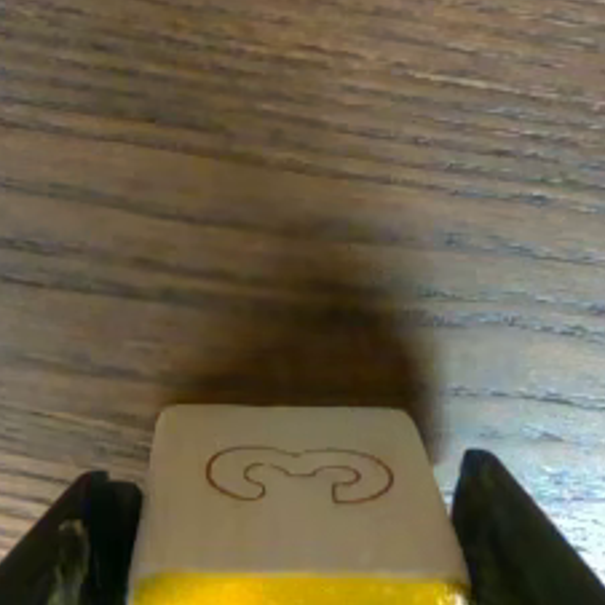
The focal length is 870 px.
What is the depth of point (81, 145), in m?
0.096
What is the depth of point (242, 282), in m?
0.100
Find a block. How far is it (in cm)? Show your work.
Position in the image: (301, 582)
Edges: (137, 548), (459, 548)
Span in the image = 459 - 137 = 322 px
Real span ~ 2.9 cm
Distance from the camera = focal length * real span / span in the image = 870 * 2.9 / 322 = 7.8 cm
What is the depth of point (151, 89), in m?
0.095
